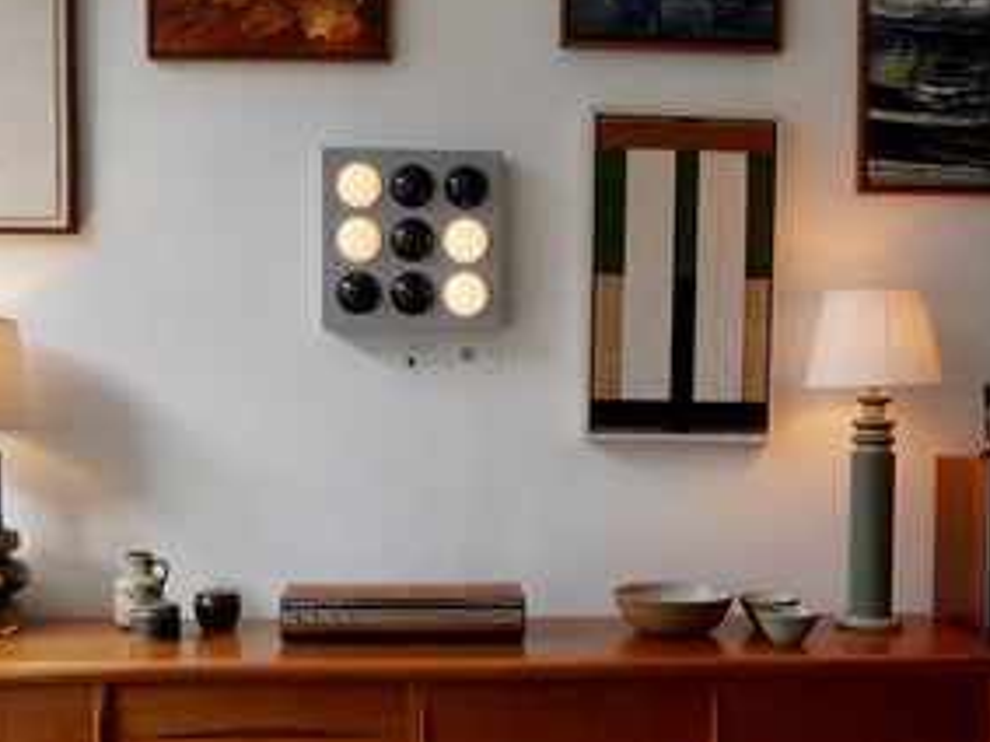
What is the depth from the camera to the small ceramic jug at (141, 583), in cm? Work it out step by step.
Opposite edges: (143, 548), (128, 628)
Actual size across the line of sight ≈ 19.9 cm
Size in the image = sqrt((143 - 128)^2 + (628 - 548)^2) = 81 px
Focal length ≈ 1100 px
Depth = focal length * actual size / size in the image = 1100 * 19.9 / 81 = 270.2 cm
